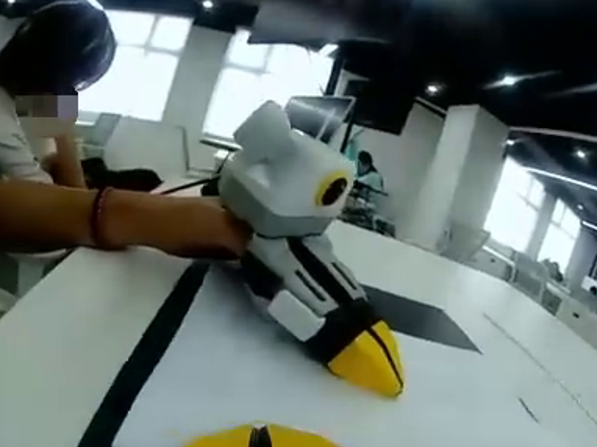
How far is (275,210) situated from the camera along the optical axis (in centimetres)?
19.7

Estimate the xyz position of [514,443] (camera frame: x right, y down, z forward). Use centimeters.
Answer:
(16.3, 14.5, 15.9)

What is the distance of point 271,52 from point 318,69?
71.8 cm

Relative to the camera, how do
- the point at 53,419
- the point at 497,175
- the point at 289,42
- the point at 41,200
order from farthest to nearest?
the point at 497,175, the point at 289,42, the point at 41,200, the point at 53,419

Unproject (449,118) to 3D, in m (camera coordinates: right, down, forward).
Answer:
(2.299, -1.652, 4.479)

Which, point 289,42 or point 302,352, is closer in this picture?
point 302,352

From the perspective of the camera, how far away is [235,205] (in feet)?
0.70

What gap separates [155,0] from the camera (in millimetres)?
3576

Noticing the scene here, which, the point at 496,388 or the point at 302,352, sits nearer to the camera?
the point at 302,352

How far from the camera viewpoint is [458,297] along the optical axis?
0.52m

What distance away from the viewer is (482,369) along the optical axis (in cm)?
26.7

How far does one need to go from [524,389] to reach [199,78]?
16.030 ft

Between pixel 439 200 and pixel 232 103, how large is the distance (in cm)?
318.3

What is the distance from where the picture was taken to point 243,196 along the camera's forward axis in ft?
0.68

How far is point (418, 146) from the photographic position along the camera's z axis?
4857mm

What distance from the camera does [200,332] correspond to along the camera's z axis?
184 mm

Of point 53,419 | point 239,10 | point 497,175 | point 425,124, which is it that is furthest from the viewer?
point 425,124

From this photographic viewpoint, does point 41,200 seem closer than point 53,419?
No

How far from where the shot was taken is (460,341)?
0.32m

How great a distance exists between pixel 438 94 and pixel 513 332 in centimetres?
490.2

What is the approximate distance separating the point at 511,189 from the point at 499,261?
265.9 centimetres

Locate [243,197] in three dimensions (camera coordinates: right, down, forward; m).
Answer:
(-0.035, -0.017, 0.207)

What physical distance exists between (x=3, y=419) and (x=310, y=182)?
0.662ft
